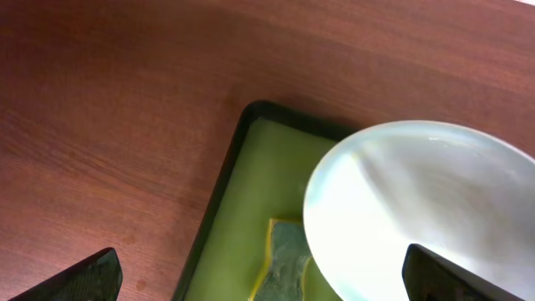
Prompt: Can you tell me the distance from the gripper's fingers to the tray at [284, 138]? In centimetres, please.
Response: 26.6

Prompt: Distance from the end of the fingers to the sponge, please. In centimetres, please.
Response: 22.4

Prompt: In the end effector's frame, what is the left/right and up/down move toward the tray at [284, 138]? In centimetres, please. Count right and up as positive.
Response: 2.5, -6.0

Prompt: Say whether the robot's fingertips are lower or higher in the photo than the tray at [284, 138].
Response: lower

